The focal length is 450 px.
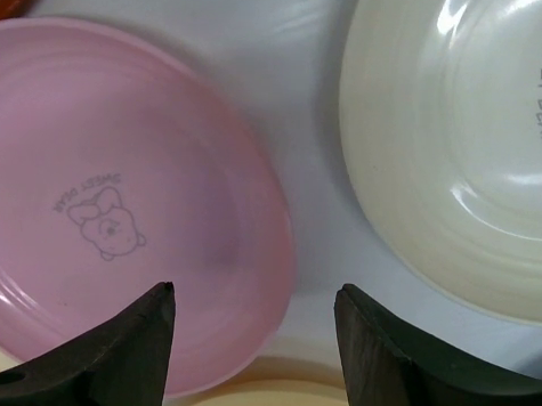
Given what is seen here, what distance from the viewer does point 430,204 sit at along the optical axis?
195mm

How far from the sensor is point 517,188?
0.626 ft

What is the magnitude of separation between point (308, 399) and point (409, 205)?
13.4cm

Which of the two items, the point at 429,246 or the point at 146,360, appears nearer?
the point at 146,360

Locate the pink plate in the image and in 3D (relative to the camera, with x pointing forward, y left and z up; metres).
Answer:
(82, 197), at (0.228, 0.096, 0.003)

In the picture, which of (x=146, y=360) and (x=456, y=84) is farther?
(x=456, y=84)

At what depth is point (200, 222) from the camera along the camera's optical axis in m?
0.223

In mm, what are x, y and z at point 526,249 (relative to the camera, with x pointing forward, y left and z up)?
(199, -114, -21)

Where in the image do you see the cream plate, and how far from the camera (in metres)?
(484, 140), 0.185 metres

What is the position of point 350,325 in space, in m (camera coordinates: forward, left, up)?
(0.122, -0.022, -0.034)

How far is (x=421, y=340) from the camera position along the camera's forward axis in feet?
0.305

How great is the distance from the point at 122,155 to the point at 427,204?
0.142 meters

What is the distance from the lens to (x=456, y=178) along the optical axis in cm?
19.1

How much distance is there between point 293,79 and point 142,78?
0.067 metres

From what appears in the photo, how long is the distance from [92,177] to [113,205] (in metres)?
0.017

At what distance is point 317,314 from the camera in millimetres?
235

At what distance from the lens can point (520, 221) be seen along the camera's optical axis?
0.196 metres

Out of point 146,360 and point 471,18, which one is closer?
point 146,360

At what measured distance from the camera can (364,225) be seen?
0.212 metres
